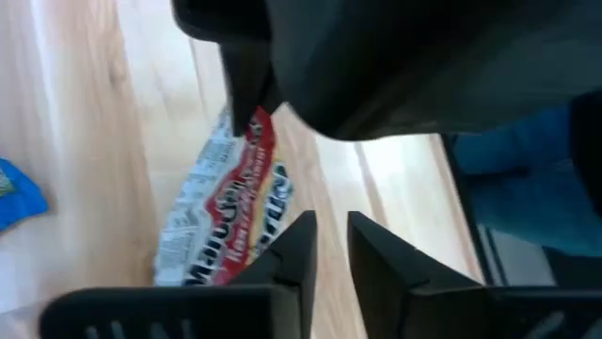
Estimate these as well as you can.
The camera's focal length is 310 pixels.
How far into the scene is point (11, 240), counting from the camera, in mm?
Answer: The camera is 149 mm from point (11, 240).
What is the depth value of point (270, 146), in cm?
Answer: Its depth is about 13.7 cm.
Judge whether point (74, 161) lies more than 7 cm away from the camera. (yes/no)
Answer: yes
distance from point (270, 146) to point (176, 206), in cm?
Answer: Looks like 5.3 cm.
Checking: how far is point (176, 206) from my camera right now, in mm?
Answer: It's 142 mm away.
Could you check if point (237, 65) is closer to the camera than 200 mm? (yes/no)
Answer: yes
